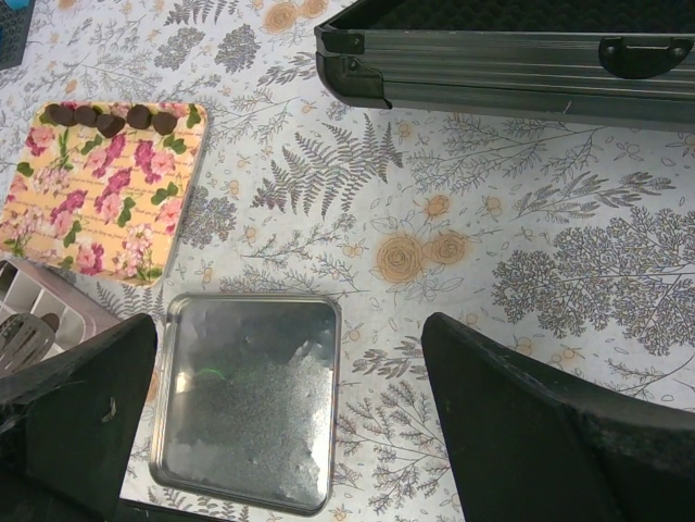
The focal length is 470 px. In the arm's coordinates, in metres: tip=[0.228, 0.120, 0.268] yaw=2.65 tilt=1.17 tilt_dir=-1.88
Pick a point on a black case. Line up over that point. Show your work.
Black case: at (636, 64)
Where the gripper would land: (424, 362)
Gap right in the image: about 0.131 m
Gap up in the image: about 0.120 m
Image right, in the arm's axes = (cos(yaw), sin(yaw)) = (cos(2.65), sin(2.65)) = (-0.882, 0.472)
Image up, in the arm's axes = (-sin(yaw), cos(yaw)) = (-0.472, -0.882)
Move = gap right * image right + gap up * image up = 0.131 * (-0.882, 0.472) + 0.120 * (-0.472, -0.882) = (-0.172, -0.044) m
Target = tip + move = (0.228, 0.120) + (-0.172, -0.044) = (0.056, 0.076) m
Length of the move = sqrt((-0.172)^2 + (-0.044)^2) = 0.178 m
Already lined up (within 0.02 m)? 0.178 >= 0.02, so no
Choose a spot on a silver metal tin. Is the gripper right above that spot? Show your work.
Silver metal tin: at (243, 437)
Where the gripper would land: (424, 362)
Gap right in the image: about -0.167 m
Gap up in the image: about -0.062 m
Image right, in the arm's axes = (cos(yaw), sin(yaw)) = (cos(2.65), sin(2.65)) = (-0.882, 0.472)
Image up, in the arm's axes = (-sin(yaw), cos(yaw)) = (-0.472, -0.882)
Move = gap right * image right + gap up * image up = -0.167 * (-0.882, 0.472) + (-0.062) * (-0.472, -0.882) = (0.177, -0.024) m
Target = tip + move = (0.228, 0.120) + (0.177, -0.024) = (0.405, 0.096) m
Length of the move = sqrt(0.177^2 + (-0.024)^2) = 0.179 m
Lined up (within 0.02 m)? 0.179 >= 0.02, so no
